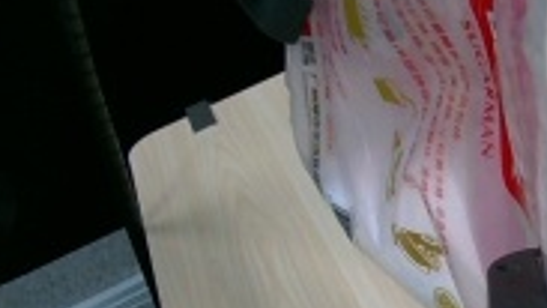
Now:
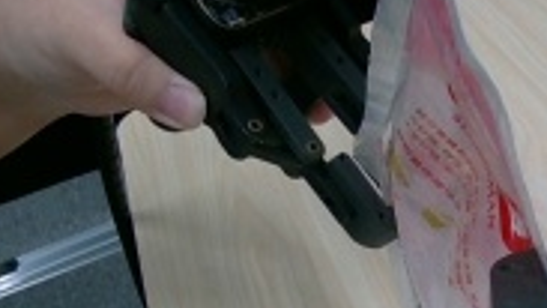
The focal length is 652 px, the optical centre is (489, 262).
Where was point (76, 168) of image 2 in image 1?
[102, 230]
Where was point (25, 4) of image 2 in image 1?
moved
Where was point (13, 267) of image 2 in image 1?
out of view
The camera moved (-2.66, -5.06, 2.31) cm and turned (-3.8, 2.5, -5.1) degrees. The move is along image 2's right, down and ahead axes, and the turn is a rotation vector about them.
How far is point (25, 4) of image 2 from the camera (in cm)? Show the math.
In image 1: it moved, so can't triangulate
Depth ≈ 25.0 cm
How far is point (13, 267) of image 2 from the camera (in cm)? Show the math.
In image 1: out of view, so can't triangulate
Depth ≈ 124.9 cm
